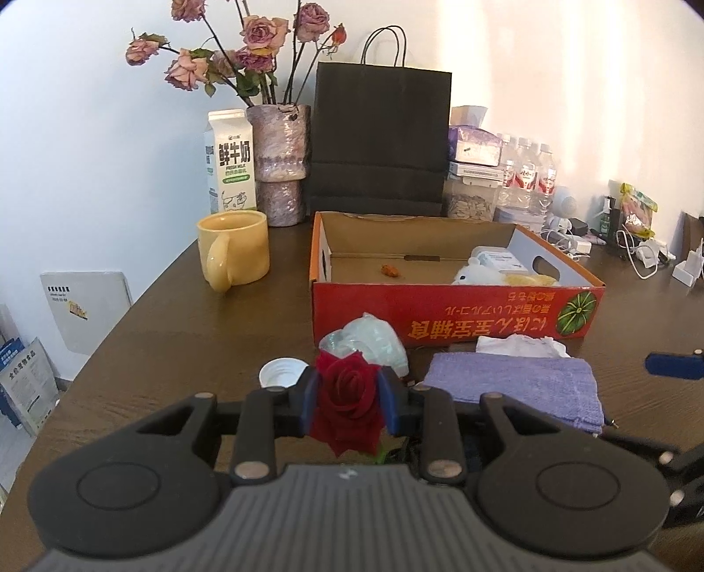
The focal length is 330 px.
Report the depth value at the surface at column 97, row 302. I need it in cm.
82.2

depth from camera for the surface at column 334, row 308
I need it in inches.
10.9

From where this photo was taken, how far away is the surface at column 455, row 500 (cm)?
4.9

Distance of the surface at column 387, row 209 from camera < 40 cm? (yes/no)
no

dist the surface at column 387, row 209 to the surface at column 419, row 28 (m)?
0.434

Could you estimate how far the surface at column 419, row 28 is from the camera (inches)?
20.9

